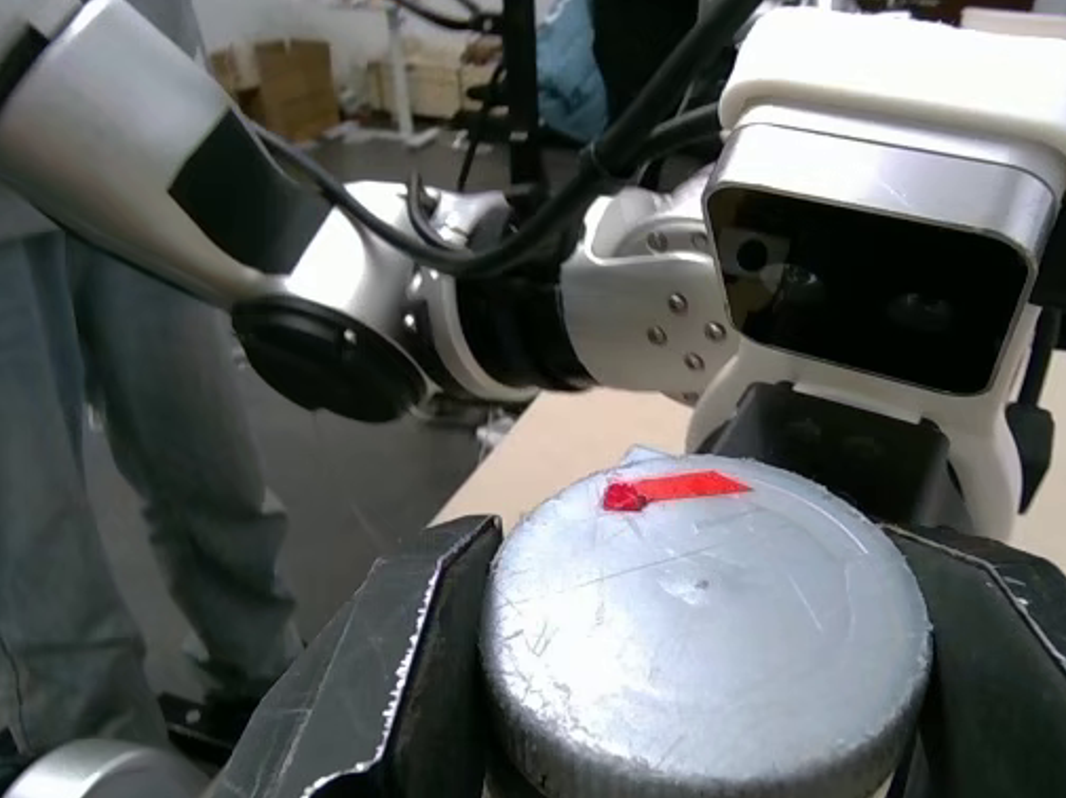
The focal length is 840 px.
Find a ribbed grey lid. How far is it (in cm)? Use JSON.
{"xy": [699, 651], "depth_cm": 7.7}
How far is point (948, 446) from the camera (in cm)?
13.7
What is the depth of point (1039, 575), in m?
0.079
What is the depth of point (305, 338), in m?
0.260
